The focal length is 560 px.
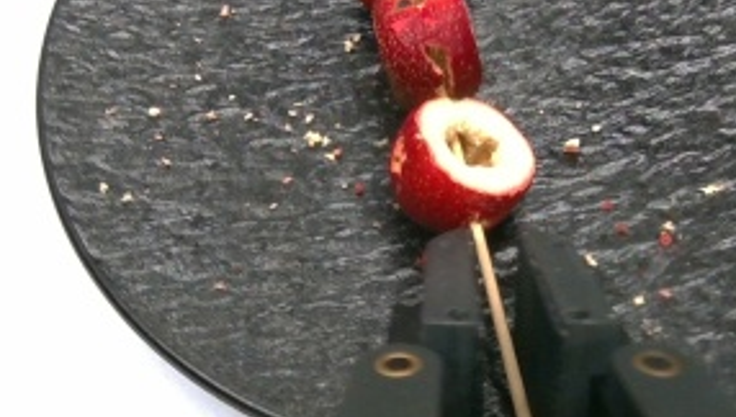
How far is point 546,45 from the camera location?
14.9cm

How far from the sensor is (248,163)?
5.31 inches

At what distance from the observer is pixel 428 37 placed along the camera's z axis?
0.391 ft

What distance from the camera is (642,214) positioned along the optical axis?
122 mm

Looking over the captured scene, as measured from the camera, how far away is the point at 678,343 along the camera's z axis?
102mm

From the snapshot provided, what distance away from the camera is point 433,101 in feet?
0.34

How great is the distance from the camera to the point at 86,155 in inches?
5.05

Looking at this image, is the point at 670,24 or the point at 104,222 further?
the point at 670,24

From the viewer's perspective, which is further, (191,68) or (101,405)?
(191,68)

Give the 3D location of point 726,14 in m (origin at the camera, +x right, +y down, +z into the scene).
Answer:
(0.097, -0.053, 0.143)

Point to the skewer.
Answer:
(503, 333)

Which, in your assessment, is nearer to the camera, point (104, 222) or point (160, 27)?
point (104, 222)

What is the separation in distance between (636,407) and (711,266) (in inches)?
2.71

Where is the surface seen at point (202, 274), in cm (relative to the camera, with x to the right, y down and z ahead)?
(-3.3, 1.3, 11.7)

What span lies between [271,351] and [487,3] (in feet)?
0.36

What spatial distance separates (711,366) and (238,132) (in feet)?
0.38

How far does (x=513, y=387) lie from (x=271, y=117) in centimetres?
9.1

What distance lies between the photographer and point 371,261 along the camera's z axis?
0.12 meters
